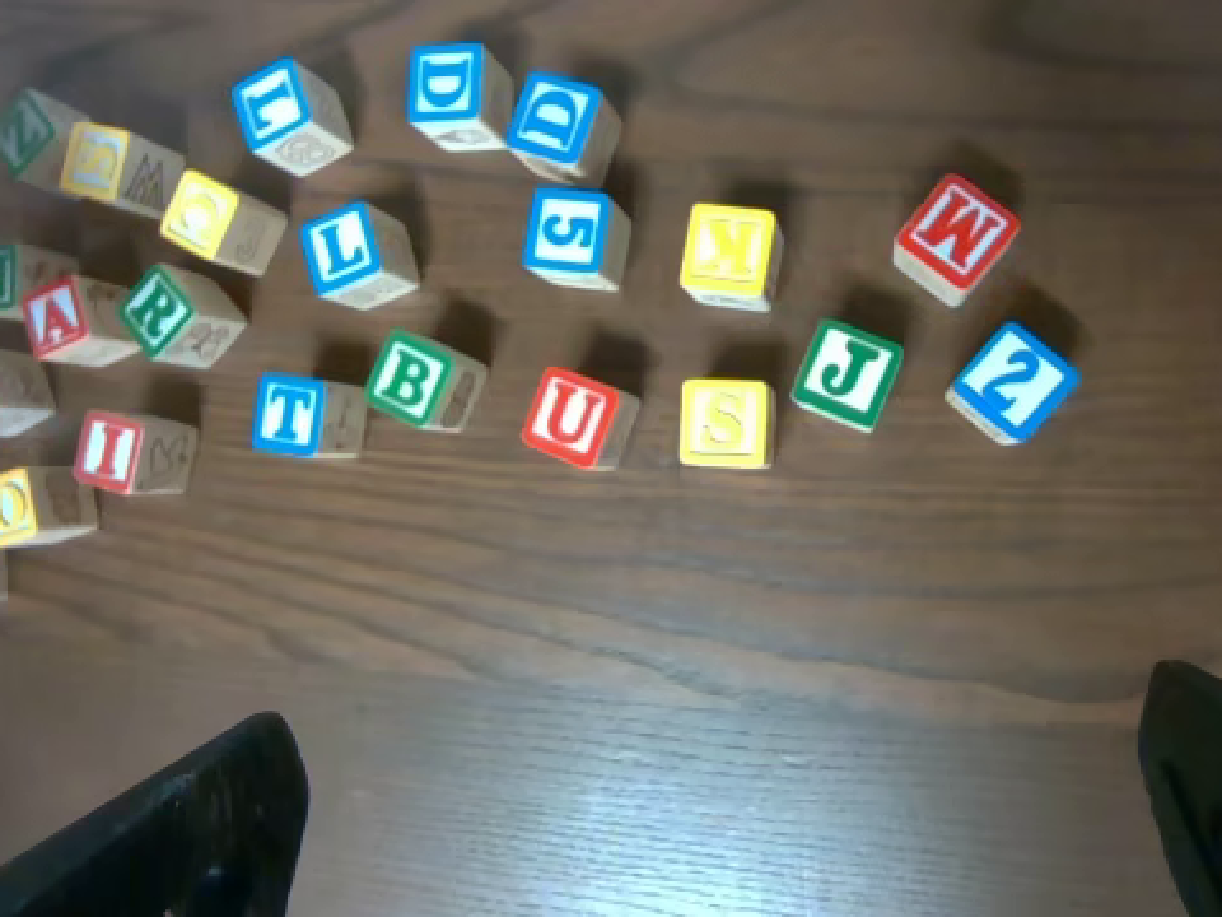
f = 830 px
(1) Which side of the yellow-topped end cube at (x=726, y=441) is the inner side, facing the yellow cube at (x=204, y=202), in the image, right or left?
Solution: left
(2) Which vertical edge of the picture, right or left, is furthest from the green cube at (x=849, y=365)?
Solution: left
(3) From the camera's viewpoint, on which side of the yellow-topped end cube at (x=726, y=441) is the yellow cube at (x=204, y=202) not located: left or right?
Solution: right
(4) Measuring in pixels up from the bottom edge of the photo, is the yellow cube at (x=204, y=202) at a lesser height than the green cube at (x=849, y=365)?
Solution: no
